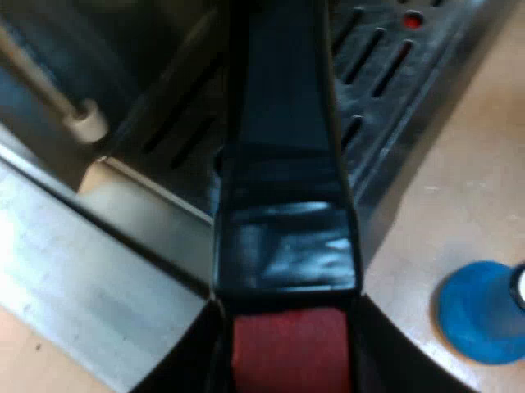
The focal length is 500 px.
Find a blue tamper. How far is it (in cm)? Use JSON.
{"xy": [481, 312], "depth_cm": 22.8}
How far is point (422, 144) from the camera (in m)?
0.24
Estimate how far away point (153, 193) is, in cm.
23.1
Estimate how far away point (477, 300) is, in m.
0.23
